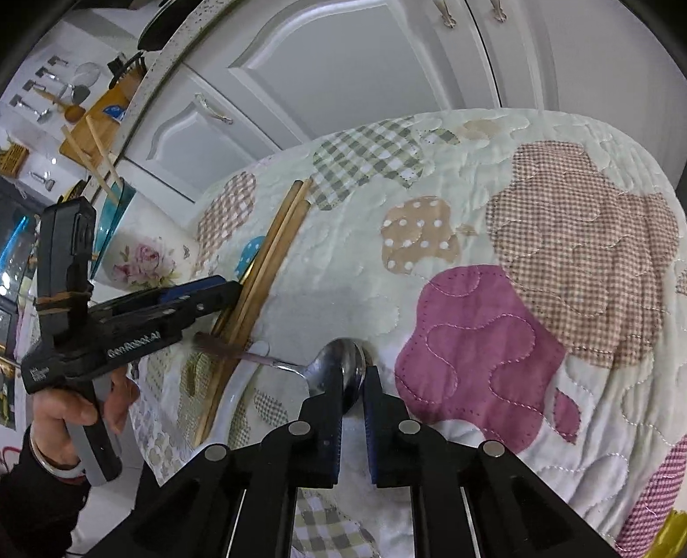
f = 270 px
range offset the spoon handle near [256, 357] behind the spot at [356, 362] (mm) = 44
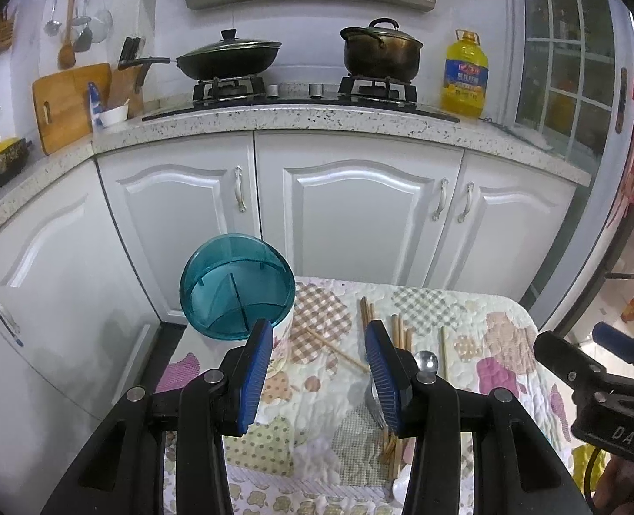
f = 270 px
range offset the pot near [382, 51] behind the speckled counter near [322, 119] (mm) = 77
